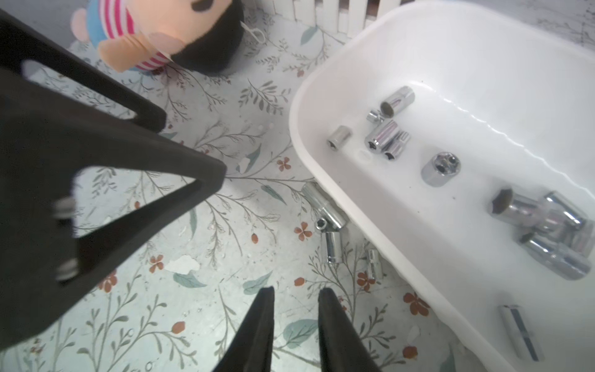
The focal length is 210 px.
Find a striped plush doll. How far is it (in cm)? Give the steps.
Pixel: (141, 34)
Edges: (76, 37), (241, 37)
Size in pixels = 241 - 76 = 165 px
Real size ≈ 18.1 cm
Distance = focal length · real size / size in pixels = 210 · 18.1 / 165 = 23.0 cm
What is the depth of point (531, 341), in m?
0.123
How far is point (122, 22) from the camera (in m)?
0.212
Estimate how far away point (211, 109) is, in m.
0.244
